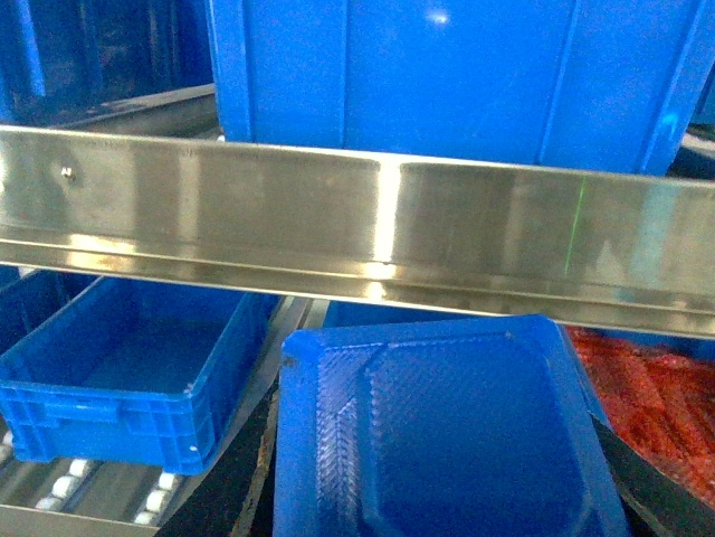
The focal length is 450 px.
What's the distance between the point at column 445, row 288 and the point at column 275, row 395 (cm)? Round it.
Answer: roughly 23 centimeters
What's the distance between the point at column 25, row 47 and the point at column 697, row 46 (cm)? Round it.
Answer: roughly 45 centimeters
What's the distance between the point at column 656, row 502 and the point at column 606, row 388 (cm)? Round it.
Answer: roughly 84 centimeters
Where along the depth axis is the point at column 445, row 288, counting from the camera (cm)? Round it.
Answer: roughly 30 centimeters
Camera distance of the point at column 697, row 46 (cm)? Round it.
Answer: roughly 26 centimeters
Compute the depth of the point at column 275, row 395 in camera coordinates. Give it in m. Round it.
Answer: roughly 0.07 meters
